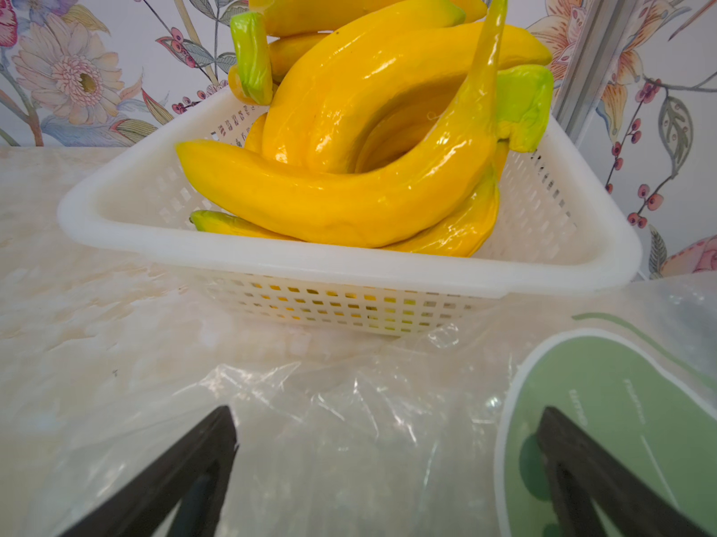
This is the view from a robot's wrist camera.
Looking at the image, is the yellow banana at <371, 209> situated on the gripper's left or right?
left
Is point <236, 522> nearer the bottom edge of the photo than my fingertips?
yes
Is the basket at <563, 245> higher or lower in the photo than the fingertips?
higher
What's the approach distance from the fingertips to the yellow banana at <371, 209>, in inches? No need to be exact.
3in
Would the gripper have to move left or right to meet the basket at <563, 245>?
right
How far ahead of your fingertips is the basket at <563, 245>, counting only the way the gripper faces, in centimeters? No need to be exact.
9cm
